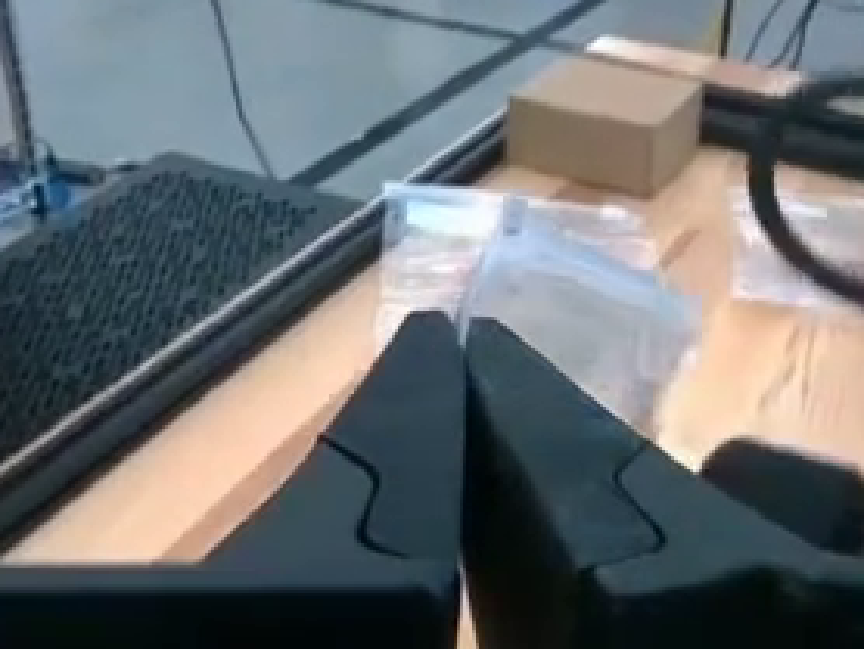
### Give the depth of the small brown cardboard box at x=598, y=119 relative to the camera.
approx. 67 centimetres

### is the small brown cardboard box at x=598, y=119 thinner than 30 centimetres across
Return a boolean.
true

